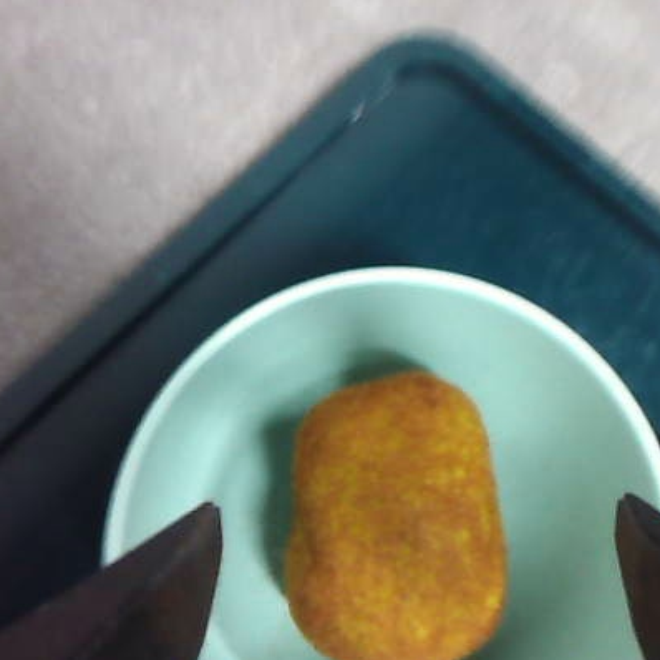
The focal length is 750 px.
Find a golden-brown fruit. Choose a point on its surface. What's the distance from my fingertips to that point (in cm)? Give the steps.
Where the fingertips would meet: pixel (428, 519), depth: about 12.3 cm
Golden-brown fruit: pixel (397, 544), depth: about 16.8 cm
Ahead = object depth - fingertip depth = 16.8 - 12.3 = 4.5 cm
Right of the fingertips: about -0.7 cm
Down from the fingertips: about 1.6 cm
Straight-line distance = sqrt(ahead^2 + right^2 + down^2) = sqrt(4.5^2 + (-0.7)^2 + 1.6^2) = 4.8 cm
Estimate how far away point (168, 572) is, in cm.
10.0
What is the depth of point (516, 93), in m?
0.263
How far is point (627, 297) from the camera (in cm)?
25.1
